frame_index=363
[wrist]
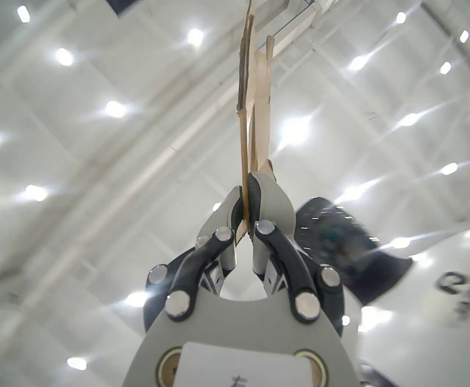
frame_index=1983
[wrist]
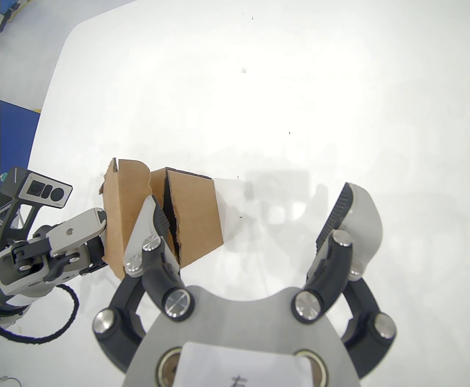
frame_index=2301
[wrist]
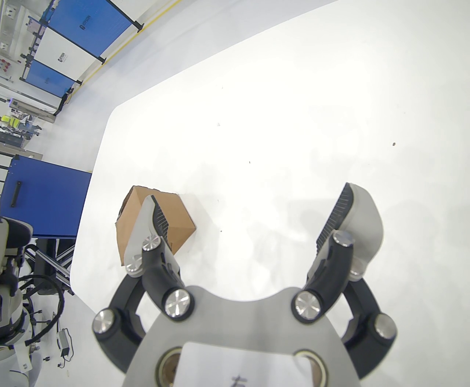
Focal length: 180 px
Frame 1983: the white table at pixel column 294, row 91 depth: 0.20m
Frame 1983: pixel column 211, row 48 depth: 0.24m
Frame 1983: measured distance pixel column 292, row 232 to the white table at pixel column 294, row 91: 0.16m
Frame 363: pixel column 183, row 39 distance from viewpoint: 2.90m
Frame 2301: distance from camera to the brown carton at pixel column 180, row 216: 0.28m
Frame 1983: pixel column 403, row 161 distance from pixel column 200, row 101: 0.24m
